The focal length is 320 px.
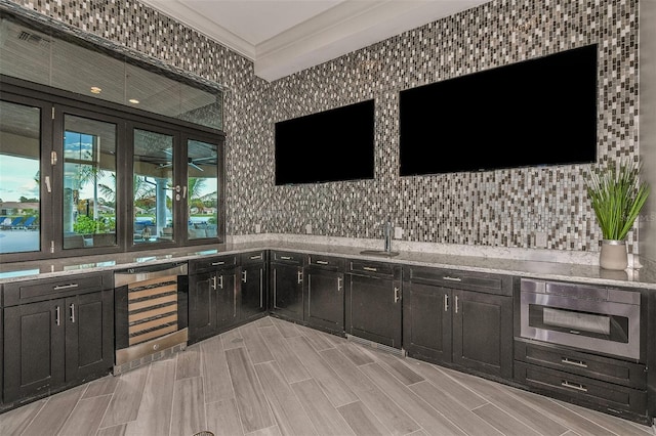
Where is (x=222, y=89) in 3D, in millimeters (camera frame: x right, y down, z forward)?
(-1387, -1698, 4250)

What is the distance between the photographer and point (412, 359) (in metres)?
2.89

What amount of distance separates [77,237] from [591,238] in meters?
4.47

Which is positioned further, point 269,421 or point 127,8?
point 127,8

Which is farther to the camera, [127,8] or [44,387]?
[127,8]

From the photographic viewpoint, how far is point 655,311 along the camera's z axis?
77.3 inches

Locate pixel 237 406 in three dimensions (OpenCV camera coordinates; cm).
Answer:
(-61, 127, 215)

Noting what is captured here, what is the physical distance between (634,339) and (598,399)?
0.46 m

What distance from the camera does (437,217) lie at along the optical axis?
3312 mm

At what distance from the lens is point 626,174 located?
243 cm

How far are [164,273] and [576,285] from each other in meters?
3.25

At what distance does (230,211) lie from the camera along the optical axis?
432 centimetres

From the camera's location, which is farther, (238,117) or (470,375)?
(238,117)

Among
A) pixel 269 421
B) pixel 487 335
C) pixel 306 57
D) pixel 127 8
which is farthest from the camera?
pixel 306 57

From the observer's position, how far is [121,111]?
325 centimetres

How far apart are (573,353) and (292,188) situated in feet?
11.4

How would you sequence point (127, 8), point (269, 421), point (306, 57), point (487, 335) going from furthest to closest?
point (306, 57) → point (127, 8) → point (487, 335) → point (269, 421)

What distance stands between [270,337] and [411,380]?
5.07 feet

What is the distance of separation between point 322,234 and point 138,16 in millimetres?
3068

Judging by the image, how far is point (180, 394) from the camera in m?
2.30

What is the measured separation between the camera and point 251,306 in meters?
3.83

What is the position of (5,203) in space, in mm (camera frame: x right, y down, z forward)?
(-2617, -121, 2613)

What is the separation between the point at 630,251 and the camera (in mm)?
2455
